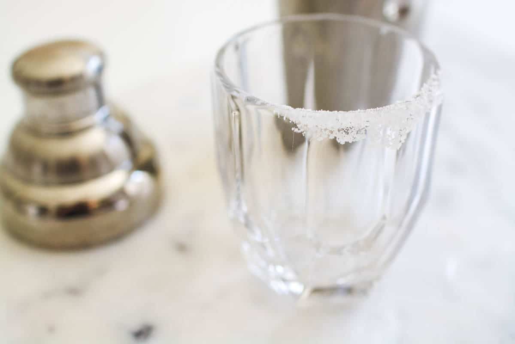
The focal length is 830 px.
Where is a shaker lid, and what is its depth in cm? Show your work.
Location: (58, 67)
Opposite edges: (13, 74), (103, 59)
Span in pixels = √((103 - 13)² + (74 - 59)²) = 91 px
Real span ≈ 3.6 cm
Distance from the camera = focal length × real span / span in pixels = 830 × 3.6 / 91 = 32.8 cm
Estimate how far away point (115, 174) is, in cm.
34.7
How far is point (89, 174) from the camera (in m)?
0.341
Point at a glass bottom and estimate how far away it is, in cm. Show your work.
Location: (297, 287)
Opposite edges: (247, 265), (366, 295)
Span in pixels = √((366 - 247)² + (295 - 265)²) = 123 px
Real span ≈ 4.7 cm
Distance from the camera = focal length × real span / span in pixels = 830 × 4.7 / 123 = 31.7 cm
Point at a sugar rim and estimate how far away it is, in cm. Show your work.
Location: (353, 120)
Opposite edges: (216, 74), (440, 103)
Span in pixels = √((440 - 216)² + (103 - 74)²) = 226 px
Real span ≈ 7.5 cm
Distance from the camera = focal length × real span / span in pixels = 830 × 7.5 / 226 = 27.5 cm
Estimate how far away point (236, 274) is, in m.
0.336
